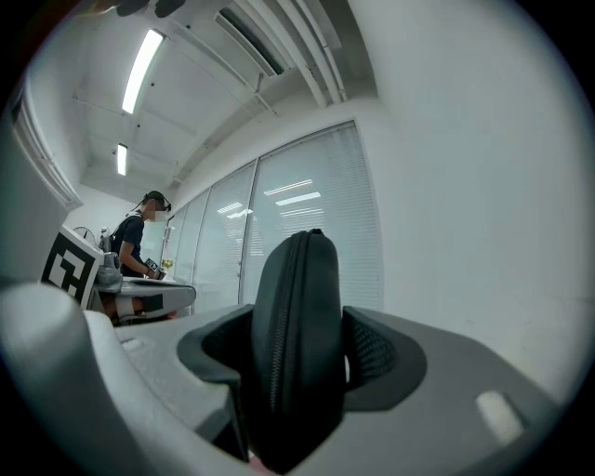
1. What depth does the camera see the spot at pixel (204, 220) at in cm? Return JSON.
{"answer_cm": 185}
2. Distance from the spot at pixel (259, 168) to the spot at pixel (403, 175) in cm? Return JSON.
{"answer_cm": 137}
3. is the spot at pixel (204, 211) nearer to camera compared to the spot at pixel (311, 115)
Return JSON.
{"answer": false}
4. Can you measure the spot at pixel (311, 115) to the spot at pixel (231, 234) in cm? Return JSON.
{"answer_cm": 156}
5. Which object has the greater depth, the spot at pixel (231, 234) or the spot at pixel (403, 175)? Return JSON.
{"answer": "spot at pixel (231, 234)"}
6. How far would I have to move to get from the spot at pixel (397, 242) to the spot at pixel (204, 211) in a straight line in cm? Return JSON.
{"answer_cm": 238}
